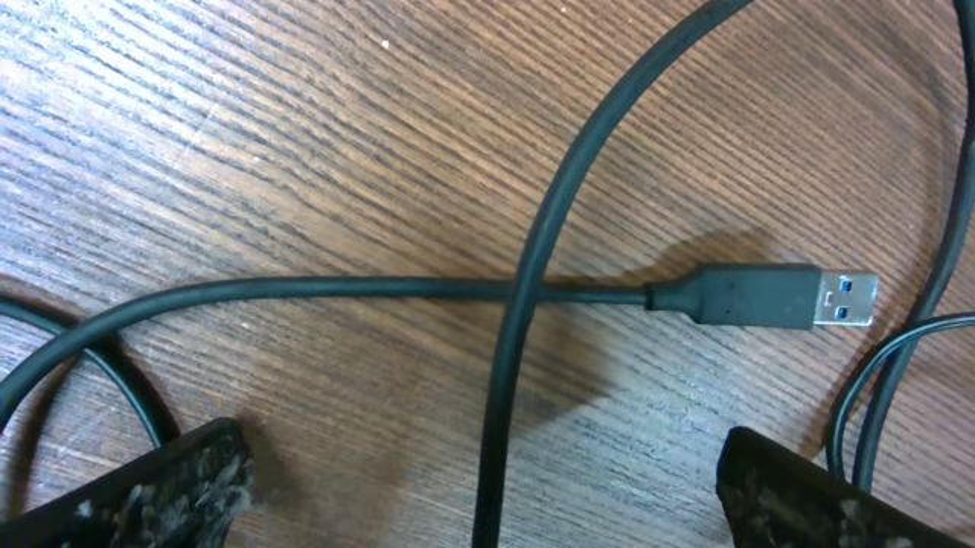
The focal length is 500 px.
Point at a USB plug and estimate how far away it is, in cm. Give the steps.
Location: (764, 296)
Opposite edges: (646, 296), (875, 296)
Size in pixels = 875 - 646 = 229 px
True size ~ 5.0 cm
Depth = focal length * true size / size in pixels = 500 * 5.0 / 229 = 10.9 cm
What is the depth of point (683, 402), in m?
0.121
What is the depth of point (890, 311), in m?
0.133
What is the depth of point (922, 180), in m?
0.130
